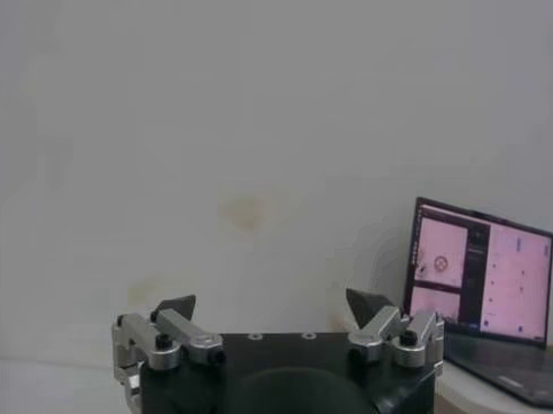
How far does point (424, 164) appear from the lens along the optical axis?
80.6cm

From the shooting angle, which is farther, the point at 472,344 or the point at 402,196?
the point at 402,196

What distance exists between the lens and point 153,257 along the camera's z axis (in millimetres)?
652

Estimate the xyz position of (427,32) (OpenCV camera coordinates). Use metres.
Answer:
(0.321, -0.374, 0.813)

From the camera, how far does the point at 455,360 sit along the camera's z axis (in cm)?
53.8

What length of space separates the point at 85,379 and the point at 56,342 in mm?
96

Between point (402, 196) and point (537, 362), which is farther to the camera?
point (402, 196)

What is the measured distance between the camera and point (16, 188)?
23.76 inches

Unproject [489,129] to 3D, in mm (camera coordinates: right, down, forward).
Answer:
(475, -172, 855)

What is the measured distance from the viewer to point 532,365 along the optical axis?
59.9 cm

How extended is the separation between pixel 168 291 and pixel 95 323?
13.4 centimetres

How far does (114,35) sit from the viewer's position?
25.33 inches

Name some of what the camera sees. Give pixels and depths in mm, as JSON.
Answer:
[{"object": "laptop", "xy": [480, 287], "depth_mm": 730}]

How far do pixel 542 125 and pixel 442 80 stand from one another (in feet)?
0.927

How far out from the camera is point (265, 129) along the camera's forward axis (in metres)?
0.711

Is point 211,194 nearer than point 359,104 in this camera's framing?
Yes

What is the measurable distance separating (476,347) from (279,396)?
0.650 meters

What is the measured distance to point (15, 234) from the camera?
0.598 meters
